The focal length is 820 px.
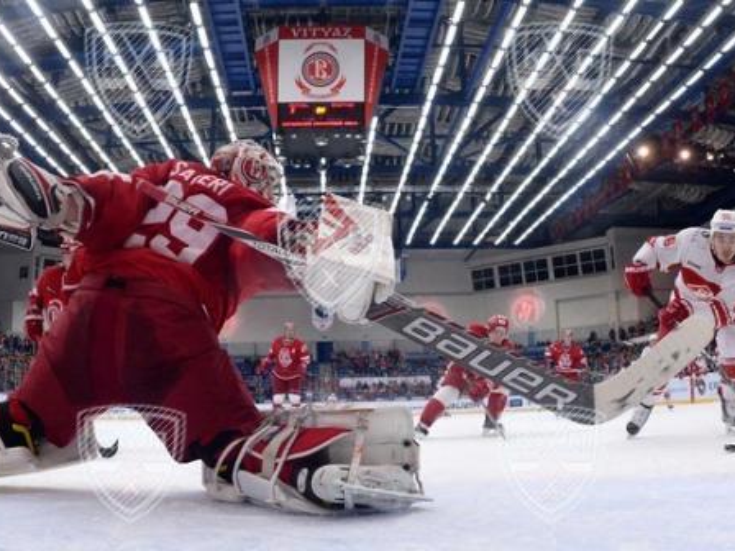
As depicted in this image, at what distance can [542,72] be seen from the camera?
45.5 ft

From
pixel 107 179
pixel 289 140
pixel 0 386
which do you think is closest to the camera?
pixel 107 179

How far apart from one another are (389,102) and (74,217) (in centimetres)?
1415

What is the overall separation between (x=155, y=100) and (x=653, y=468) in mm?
13844

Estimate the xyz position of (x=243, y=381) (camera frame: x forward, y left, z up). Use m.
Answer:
(2.28, 0.34, -0.29)

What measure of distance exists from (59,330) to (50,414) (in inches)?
10.1

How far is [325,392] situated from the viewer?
2146 centimetres

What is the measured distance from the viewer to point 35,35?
12527 millimetres

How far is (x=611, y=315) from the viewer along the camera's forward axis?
2953 cm

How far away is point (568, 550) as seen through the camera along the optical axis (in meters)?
1.36

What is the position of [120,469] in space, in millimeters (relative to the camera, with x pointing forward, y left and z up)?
(3288, 994, -783)

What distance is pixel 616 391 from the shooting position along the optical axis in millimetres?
2050

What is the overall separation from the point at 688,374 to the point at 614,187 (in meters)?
10.8

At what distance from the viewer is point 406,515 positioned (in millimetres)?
1778

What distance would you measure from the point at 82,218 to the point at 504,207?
23.0m

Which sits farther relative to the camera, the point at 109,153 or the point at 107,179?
the point at 109,153

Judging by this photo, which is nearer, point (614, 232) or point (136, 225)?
point (136, 225)

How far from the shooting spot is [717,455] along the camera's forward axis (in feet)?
11.1

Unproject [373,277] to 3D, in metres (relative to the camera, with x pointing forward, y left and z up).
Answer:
(1.72, -0.01, -0.01)

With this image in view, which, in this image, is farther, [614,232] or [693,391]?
[614,232]

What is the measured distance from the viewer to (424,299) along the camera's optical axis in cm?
3285

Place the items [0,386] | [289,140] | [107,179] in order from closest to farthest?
1. [107,179]
2. [289,140]
3. [0,386]

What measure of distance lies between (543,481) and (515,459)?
4.18 ft
